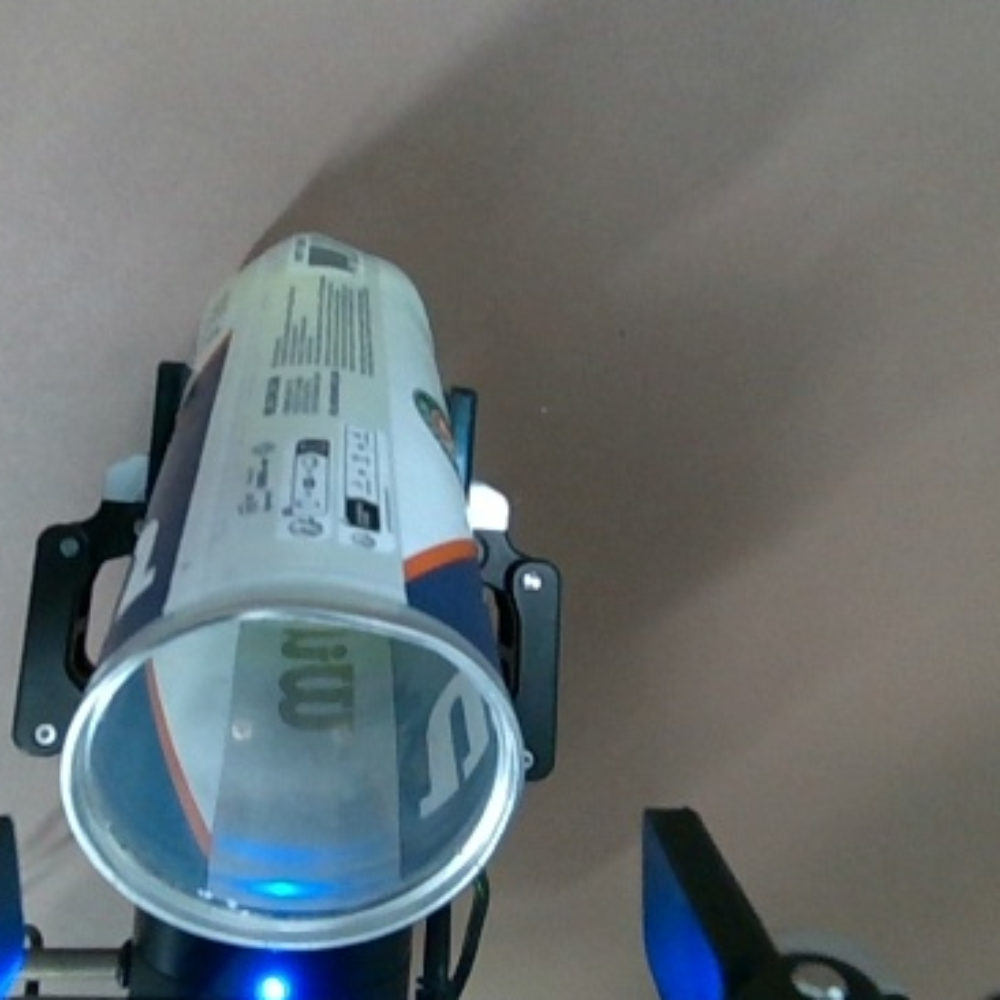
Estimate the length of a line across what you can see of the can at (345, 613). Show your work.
Actual span ≈ 6.8 cm
Opposite edges: (138, 546), (497, 663)
Span in the image = sqrt((497 - 138)^2 + (663 - 546)^2) = 378 px
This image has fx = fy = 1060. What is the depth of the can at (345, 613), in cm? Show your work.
Depth = focal length * actual span / span in the image = 1060 * 6.8 / 378 = 19.1 cm
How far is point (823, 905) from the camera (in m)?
0.477
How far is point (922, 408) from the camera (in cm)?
36.7
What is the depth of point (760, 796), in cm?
44.8
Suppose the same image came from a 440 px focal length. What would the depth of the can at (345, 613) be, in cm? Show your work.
Depth = focal length * actual span / span in the image = 440 * 6.8 / 378 = 7.9 cm
